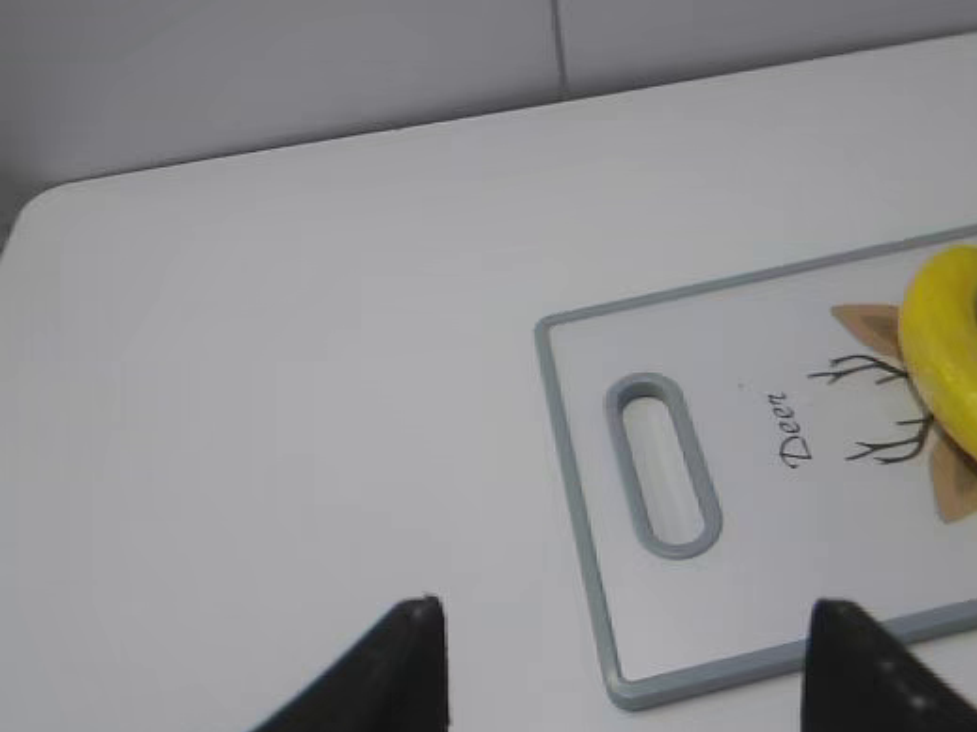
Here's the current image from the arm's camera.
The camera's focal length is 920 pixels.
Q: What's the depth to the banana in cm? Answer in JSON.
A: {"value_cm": 40.4}
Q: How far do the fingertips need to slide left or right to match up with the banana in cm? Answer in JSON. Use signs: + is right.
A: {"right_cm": 15.7}
